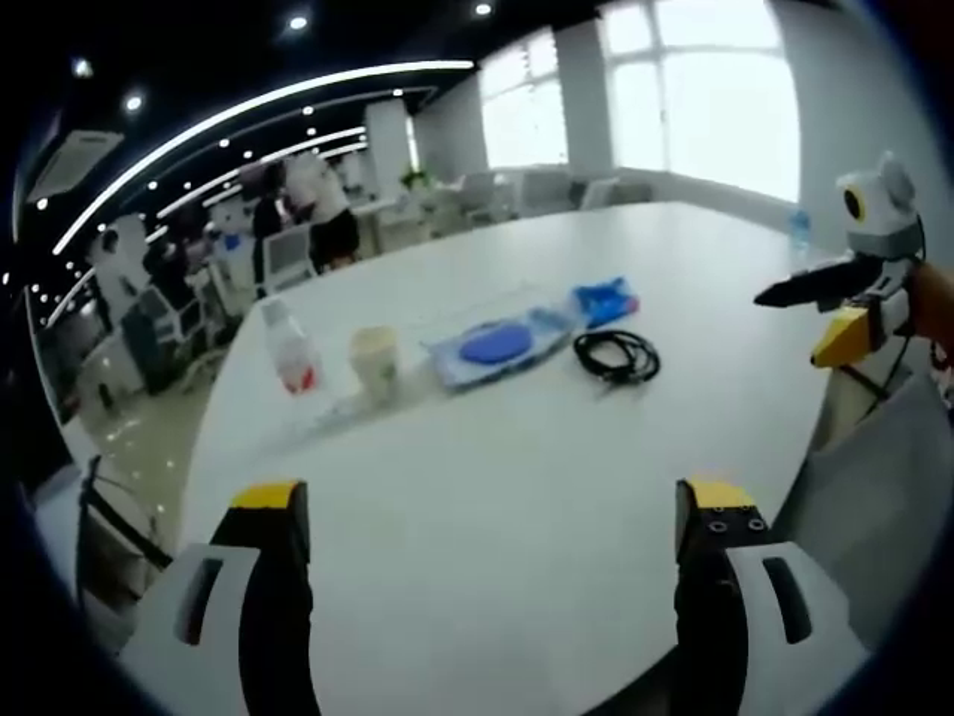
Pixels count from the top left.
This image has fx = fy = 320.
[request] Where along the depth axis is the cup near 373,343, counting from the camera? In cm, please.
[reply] ~37.8 cm
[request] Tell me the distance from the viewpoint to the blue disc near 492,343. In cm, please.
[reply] ~45.6 cm
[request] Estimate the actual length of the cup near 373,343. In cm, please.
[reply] ~9.5 cm
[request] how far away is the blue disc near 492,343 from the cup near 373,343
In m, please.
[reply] ~0.169 m
